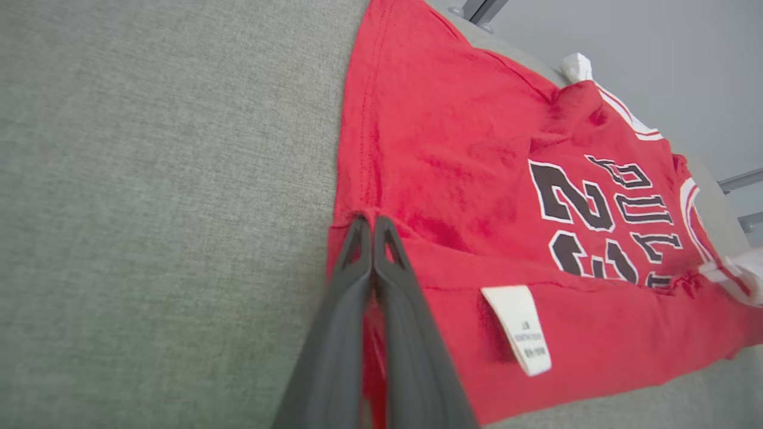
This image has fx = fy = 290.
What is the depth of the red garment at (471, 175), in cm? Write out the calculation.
Real size ≈ 27.2 cm
Edge pixels: (353, 53), (668, 379)
Size in pixels = √((668 - 353)² + (379 - 53)²) = 453 px
Distance from the camera = focal length × real size / size in pixels = 290 × 27.2 / 453 = 17.4 cm
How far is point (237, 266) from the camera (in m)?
0.107
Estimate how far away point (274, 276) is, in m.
0.111
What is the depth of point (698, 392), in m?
0.190
